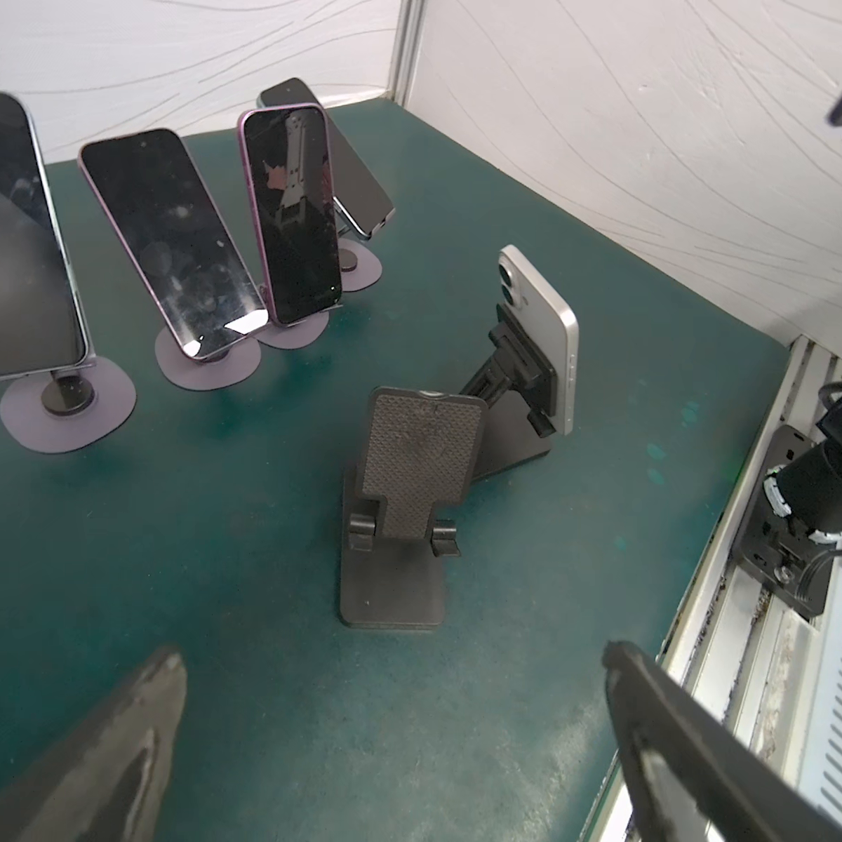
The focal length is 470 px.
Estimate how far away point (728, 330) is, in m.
0.597
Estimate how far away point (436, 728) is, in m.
0.277
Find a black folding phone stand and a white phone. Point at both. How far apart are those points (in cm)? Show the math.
Black folding phone stand: pixel (412, 471), depth ≈ 27.8 cm
White phone: pixel (544, 313), depth ≈ 27.0 cm
Gap in the image plane ≈ 11.3 cm
Depth gap = 27.8 - 27.0 = 0.8 cm
Total distance = √(gap in the image plane² + depth gap²) = √(11.3² + 0.8²) = 11.3 cm
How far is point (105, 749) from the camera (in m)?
0.070
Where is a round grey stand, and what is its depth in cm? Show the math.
Location: (193, 375)
Edge pixels: (155, 355), (254, 370)
Apparent size = √((254 - 155)² + (370 - 355)²) = 100 px
Actual size ≈ 8.0 cm
Depth = focal length × actual size / apparent size = 470 × 8.0 / 100 = 37.6 cm
